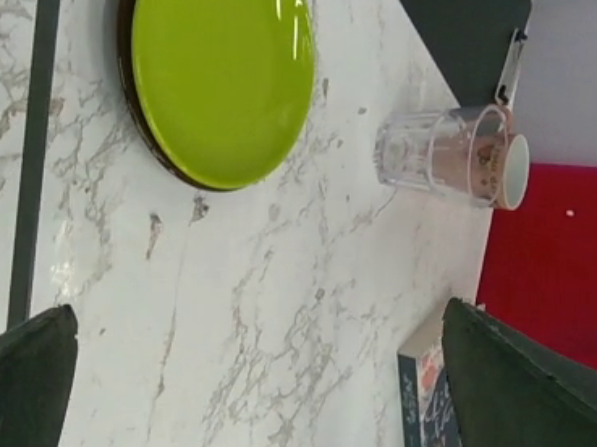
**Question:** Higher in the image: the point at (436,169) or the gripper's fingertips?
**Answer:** the point at (436,169)

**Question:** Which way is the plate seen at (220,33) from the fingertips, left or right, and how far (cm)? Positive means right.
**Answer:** -2.4

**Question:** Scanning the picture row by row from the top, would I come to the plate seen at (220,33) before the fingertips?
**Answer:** yes

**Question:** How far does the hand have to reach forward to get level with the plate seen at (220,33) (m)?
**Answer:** 0.250

